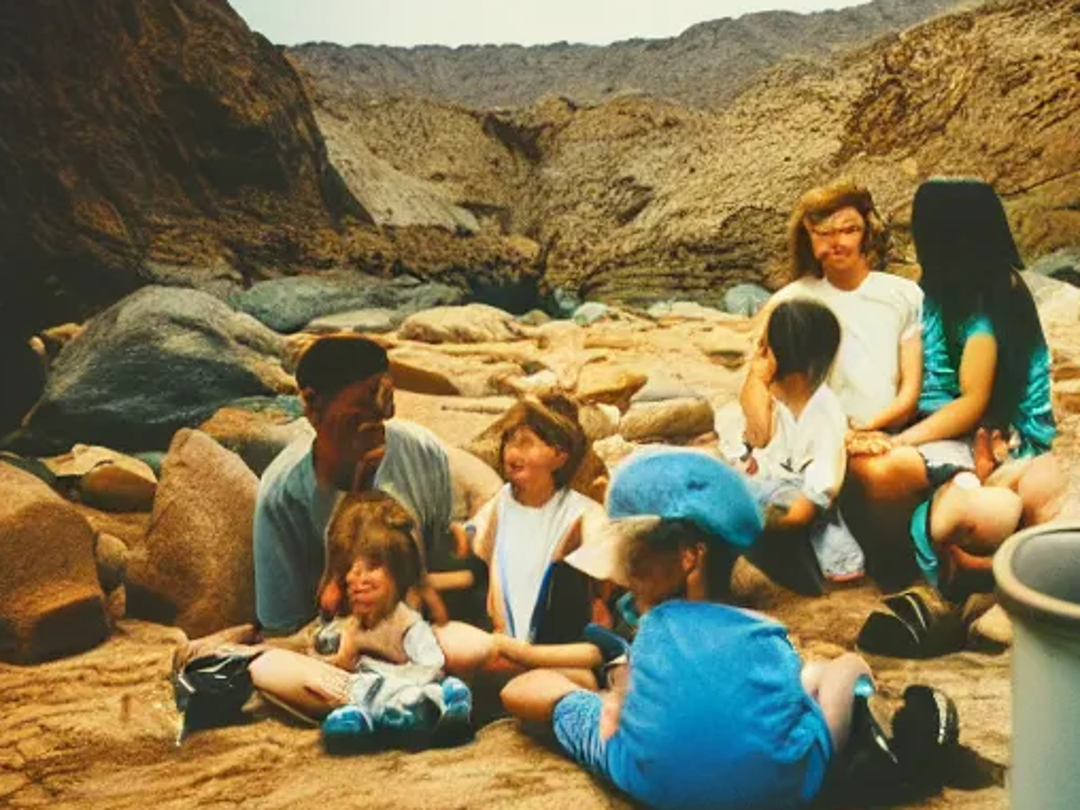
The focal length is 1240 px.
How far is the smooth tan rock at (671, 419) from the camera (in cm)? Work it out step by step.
Endpoints: (620, 421), (714, 419)
True span ~ 24.4 cm
Span in the image = sqrt((714 - 620)**2 + (421 - 419)**2) = 94 px
Depth = focal length * true span / span in the image = 1240 * 24.4 / 94 = 321.9 cm
